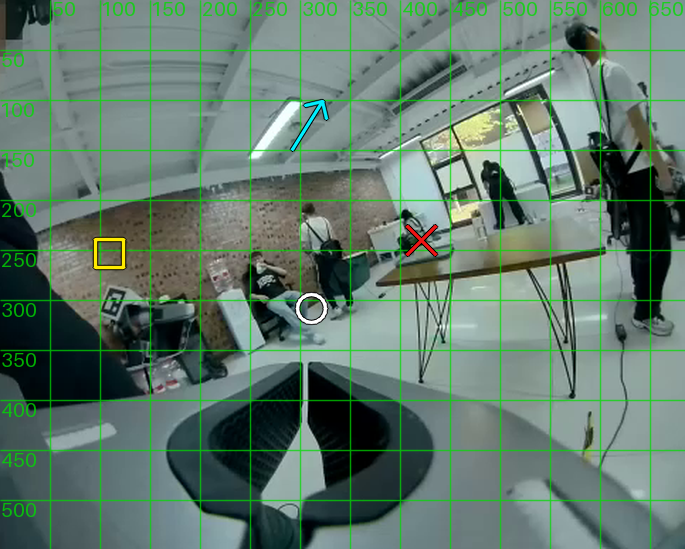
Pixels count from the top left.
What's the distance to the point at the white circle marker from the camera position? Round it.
~3.6m

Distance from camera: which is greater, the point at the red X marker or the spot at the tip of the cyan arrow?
The spot at the tip of the cyan arrow

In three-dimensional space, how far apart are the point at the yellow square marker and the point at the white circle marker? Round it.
~3.1m

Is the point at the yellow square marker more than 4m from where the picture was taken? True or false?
False

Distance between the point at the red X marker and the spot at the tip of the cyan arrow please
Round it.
~2.8m

